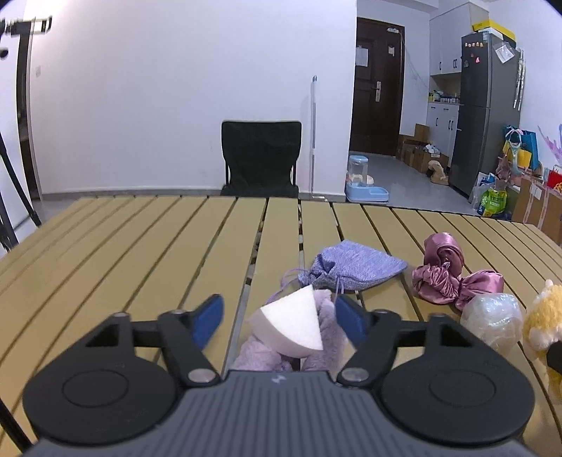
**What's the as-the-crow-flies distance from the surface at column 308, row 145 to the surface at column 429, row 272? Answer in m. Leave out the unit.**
1.46

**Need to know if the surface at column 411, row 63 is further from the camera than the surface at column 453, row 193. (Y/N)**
Y

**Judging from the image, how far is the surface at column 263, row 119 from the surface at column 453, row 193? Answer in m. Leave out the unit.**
2.16

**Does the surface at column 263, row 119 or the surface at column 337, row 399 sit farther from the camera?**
surface at column 263, row 119

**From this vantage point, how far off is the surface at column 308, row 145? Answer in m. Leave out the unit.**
1.57

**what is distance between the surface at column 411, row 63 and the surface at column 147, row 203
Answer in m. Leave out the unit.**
4.24

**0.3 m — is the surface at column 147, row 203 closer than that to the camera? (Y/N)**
N

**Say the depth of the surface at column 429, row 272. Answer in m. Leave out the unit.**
0.24

